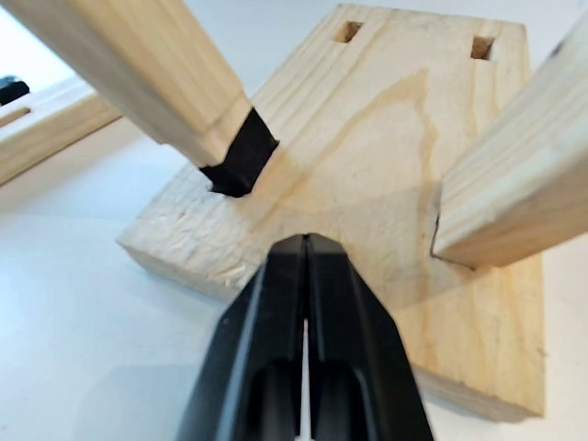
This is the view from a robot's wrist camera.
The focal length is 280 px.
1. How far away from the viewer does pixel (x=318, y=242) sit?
around 3.4 inches
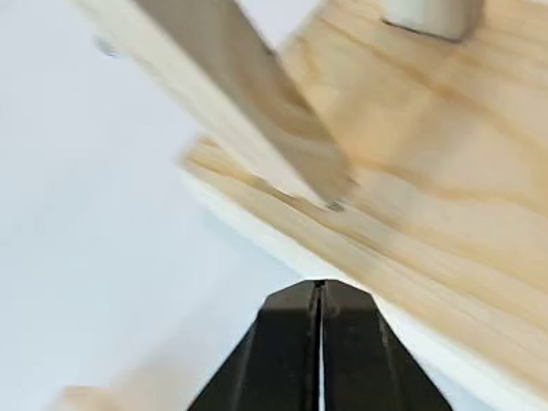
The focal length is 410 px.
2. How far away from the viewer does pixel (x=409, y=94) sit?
around 6.6 inches
